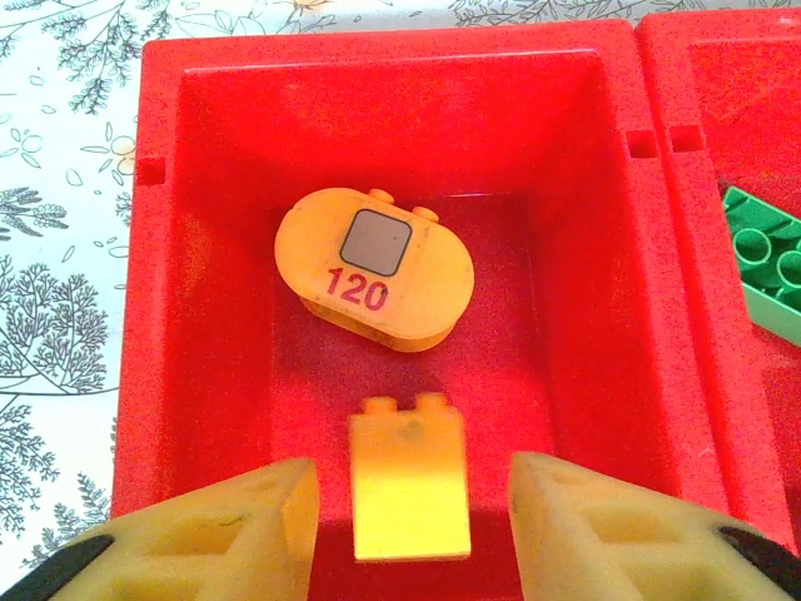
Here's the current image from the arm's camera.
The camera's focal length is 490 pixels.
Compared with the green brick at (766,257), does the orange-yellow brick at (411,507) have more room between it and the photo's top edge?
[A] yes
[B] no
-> A
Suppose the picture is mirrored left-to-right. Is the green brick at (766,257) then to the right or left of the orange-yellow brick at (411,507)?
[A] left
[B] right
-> A
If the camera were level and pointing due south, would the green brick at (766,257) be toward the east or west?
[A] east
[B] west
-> B
